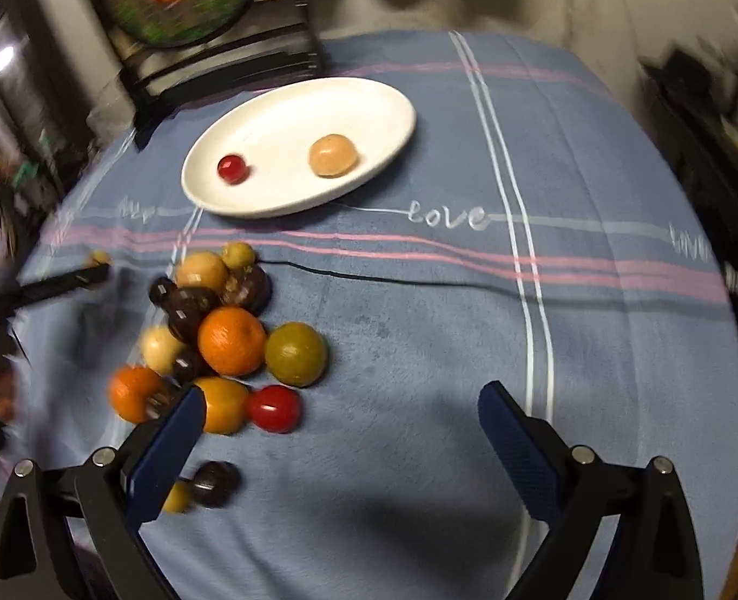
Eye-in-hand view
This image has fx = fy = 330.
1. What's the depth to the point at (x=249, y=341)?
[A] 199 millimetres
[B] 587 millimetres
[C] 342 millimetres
A
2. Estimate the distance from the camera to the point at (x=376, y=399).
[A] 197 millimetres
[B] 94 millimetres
A
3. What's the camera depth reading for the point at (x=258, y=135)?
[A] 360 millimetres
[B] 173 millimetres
A
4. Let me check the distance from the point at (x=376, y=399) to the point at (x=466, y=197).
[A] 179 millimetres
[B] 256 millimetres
A
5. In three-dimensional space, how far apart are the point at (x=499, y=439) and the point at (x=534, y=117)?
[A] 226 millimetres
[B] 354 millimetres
B
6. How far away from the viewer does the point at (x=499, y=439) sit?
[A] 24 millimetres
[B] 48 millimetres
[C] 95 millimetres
C
